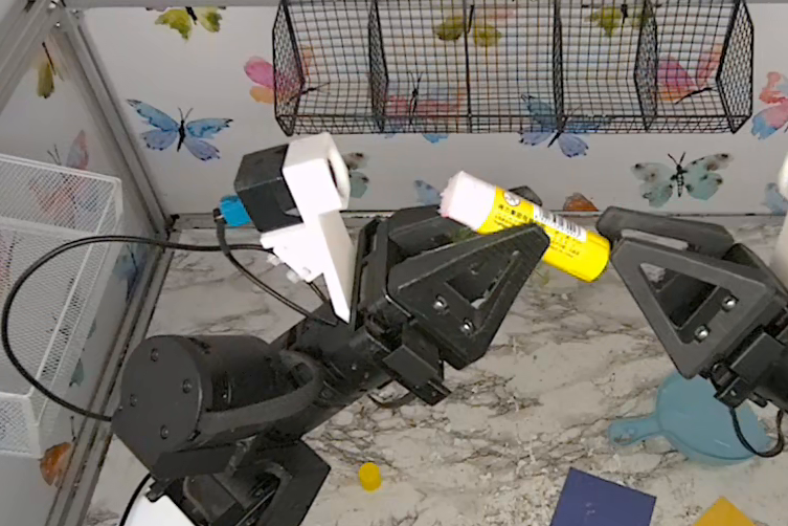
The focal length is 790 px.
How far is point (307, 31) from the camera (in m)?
0.979
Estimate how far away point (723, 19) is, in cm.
96.5
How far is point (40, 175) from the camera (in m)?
0.777
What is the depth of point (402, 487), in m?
0.956
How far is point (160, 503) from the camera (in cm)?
45.3
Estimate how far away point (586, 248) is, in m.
0.409
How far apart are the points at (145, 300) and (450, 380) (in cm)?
49.9
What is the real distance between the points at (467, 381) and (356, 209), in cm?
38.0
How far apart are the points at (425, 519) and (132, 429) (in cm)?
58.2
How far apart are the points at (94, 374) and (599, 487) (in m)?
0.712
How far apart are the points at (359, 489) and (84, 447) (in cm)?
39.2
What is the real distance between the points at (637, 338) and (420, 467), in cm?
35.3
